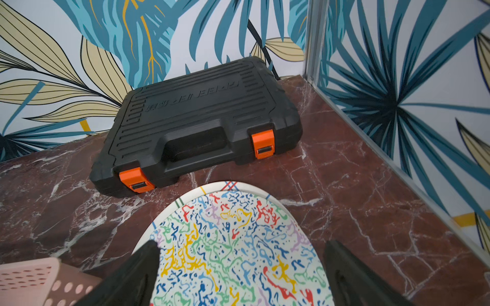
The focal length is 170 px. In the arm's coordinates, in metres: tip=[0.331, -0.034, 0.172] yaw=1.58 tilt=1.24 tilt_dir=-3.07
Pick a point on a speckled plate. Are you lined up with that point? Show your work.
Speckled plate: at (239, 255)
Going straight down, the gripper lands at: (264, 291)
Gap right in the picture: about -0.032 m
Gap up in the picture: about 0.036 m
Picture right, in the arm's axes = (cos(yaw), sin(yaw)) = (cos(1.58), sin(1.58)) = (-0.009, 1.000)
Picture up, in the arm's axes = (-sin(yaw), cos(yaw)) = (-1.000, -0.009)
Move = gap right * picture right + gap up * picture up = -0.032 * (-0.009, 1.000) + 0.036 * (-1.000, -0.009) = (-0.036, -0.032) m
Goal = tip + move = (0.331, -0.034) + (-0.036, -0.032) = (0.295, -0.066) m
Length of the move = sqrt((-0.036)^2 + (-0.032)^2) = 0.048 m
Lined up (within 0.02 m)? 0.048 >= 0.02, so no
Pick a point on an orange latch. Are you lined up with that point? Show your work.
Orange latch: at (133, 177)
Going straight down, the gripper lands at: (264, 291)
Gap right in the picture: about -0.201 m
Gap up in the picture: about 0.138 m
Picture right, in the arm's axes = (cos(yaw), sin(yaw)) = (cos(1.58), sin(1.58)) = (-0.009, 1.000)
Picture up, in the arm's axes = (-sin(yaw), cos(yaw)) = (-1.000, -0.009)
Move = gap right * picture right + gap up * picture up = -0.201 * (-0.009, 1.000) + 0.138 * (-1.000, -0.009) = (-0.136, -0.202) m
Goal = tip + move = (0.331, -0.034) + (-0.136, -0.202) = (0.195, -0.236) m
Length of the move = sqrt((-0.136)^2 + (-0.202)^2) = 0.244 m
Lined up (within 0.02 m)? 0.244 >= 0.02, so no
